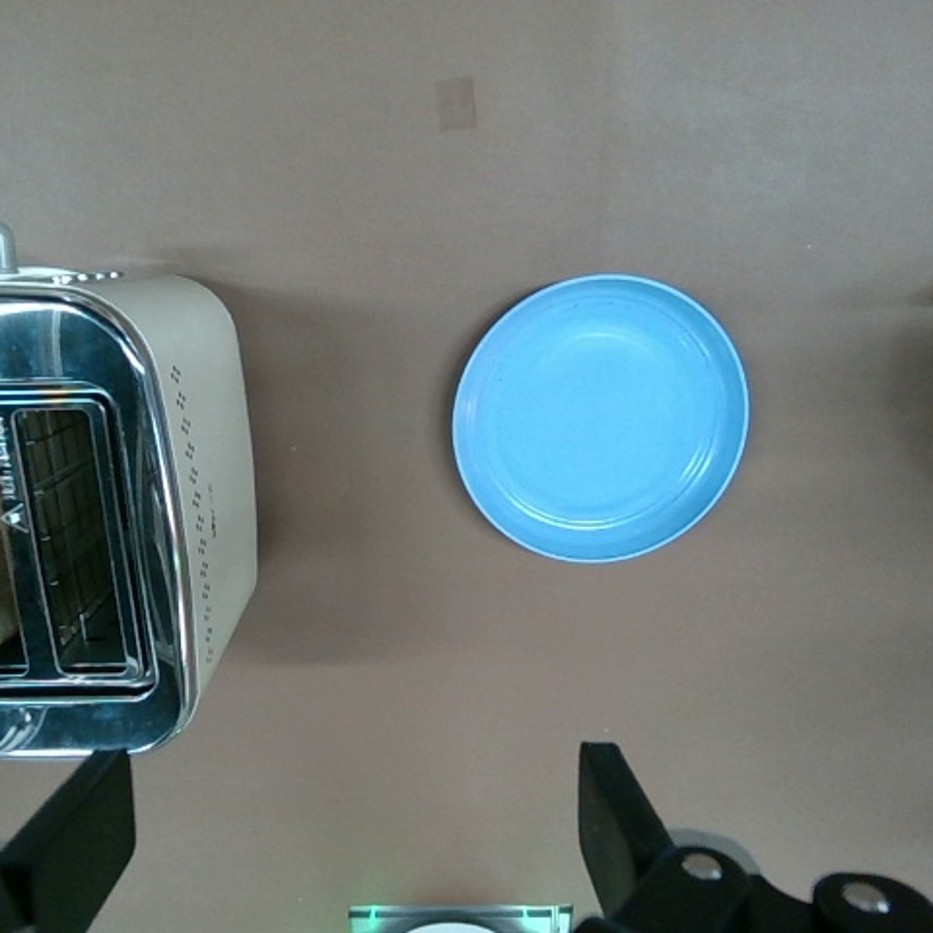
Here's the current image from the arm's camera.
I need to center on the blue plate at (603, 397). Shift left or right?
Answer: Right
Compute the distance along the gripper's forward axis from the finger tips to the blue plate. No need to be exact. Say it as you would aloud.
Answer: Three hundred sixty-three millimetres
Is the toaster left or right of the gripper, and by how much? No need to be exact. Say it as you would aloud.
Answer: Left by one hundred thirty-two millimetres
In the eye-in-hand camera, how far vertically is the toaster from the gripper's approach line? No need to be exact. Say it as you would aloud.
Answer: Up by eighty-nine millimetres
